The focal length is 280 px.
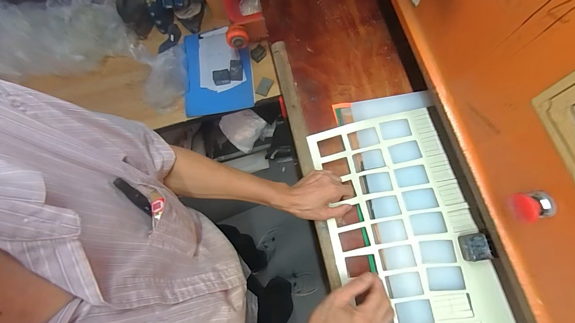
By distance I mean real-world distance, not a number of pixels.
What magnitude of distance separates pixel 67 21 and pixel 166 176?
897 millimetres

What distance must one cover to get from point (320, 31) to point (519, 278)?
2.071 ft

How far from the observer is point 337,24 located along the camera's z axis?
697 millimetres

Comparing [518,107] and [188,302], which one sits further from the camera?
[518,107]

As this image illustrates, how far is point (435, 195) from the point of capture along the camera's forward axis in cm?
51.2

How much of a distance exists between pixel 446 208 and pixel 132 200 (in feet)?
1.656

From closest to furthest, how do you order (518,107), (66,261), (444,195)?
(66,261) < (518,107) < (444,195)

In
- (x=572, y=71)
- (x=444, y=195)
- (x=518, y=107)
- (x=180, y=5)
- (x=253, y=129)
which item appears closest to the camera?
(x=572, y=71)

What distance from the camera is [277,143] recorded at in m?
1.375

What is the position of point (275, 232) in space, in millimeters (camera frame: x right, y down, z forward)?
(-60, 357, 1377)

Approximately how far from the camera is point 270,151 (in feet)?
4.848

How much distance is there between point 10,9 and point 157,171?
0.968 meters

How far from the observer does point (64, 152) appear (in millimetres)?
265

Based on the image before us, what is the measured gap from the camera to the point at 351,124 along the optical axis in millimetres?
569

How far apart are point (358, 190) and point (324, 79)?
28.0 centimetres

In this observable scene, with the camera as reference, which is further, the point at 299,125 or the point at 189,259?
the point at 299,125

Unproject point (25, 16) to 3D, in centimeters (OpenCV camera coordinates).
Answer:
(-84.4, -46.8, 89.7)

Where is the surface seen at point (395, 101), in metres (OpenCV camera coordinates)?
(0.226, -0.126, 0.578)

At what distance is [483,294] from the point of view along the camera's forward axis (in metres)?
0.458

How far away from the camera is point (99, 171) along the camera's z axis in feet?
0.972

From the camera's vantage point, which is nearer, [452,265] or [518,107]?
[518,107]

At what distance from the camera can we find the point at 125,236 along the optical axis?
0.909ft

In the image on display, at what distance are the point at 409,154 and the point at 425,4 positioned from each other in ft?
0.877
